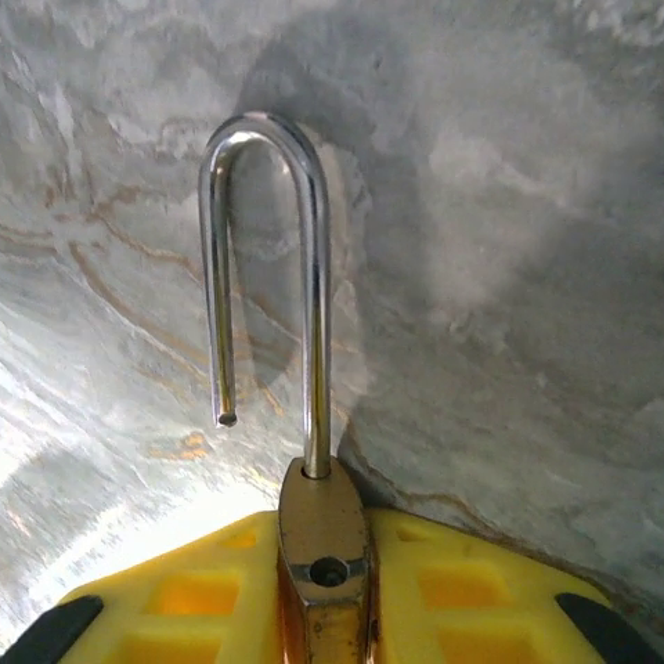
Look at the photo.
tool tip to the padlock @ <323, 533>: 19 millimetres
